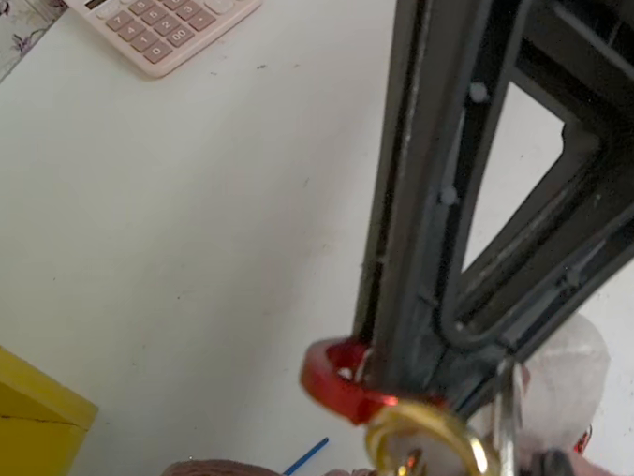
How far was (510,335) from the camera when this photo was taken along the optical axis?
0.101m

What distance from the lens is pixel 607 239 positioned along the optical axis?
98 millimetres

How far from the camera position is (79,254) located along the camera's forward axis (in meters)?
0.502

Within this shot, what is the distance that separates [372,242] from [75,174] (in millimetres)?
471

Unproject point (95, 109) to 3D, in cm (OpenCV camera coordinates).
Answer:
(-16.6, -10.1, 57.4)

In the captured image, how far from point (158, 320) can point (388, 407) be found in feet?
1.234

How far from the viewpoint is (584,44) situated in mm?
90

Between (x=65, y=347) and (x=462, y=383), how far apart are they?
404 millimetres

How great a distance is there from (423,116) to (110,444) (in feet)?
1.224

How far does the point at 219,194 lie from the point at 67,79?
7.79 inches

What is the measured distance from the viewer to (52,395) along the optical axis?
0.404 m

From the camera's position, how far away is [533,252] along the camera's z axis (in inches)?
4.21

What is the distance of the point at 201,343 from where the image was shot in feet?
1.437

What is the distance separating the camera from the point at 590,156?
0.380 feet

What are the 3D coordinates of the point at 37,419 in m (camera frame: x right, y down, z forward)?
(-0.139, 0.086, 0.427)

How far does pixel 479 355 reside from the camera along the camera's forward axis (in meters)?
0.100

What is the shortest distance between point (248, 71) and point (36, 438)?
10.67 inches

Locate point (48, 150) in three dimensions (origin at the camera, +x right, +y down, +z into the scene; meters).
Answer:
(-0.192, -0.068, 0.564)
